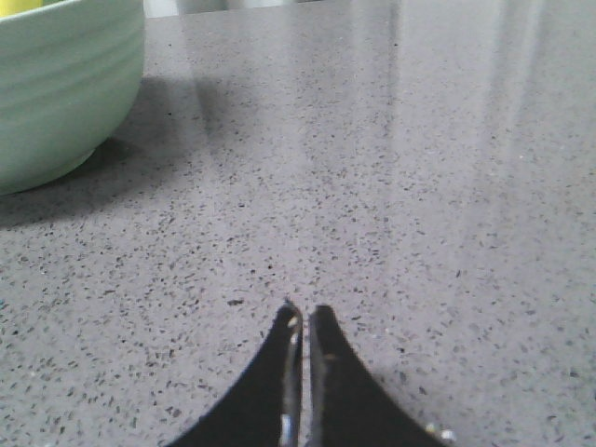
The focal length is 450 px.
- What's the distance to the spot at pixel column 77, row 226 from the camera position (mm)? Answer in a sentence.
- Relative to the camera, the spot at pixel column 77, row 226 sits at a depth of 226 mm.
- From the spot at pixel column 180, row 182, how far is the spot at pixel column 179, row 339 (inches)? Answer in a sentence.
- The direct distance between the spot at pixel column 180, row 182 and the spot at pixel column 179, row 339 works out to 4.3 in.
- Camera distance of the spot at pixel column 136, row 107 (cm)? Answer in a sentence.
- The spot at pixel column 136, row 107 sits 34.5 cm from the camera.
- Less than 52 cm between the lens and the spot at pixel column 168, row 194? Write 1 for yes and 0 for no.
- 1
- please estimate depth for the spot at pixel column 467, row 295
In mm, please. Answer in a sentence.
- The depth of the spot at pixel column 467, row 295 is 172 mm.
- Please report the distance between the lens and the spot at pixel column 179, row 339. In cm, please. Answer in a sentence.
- Looking through the camera, the spot at pixel column 179, row 339 is about 16.6 cm away.
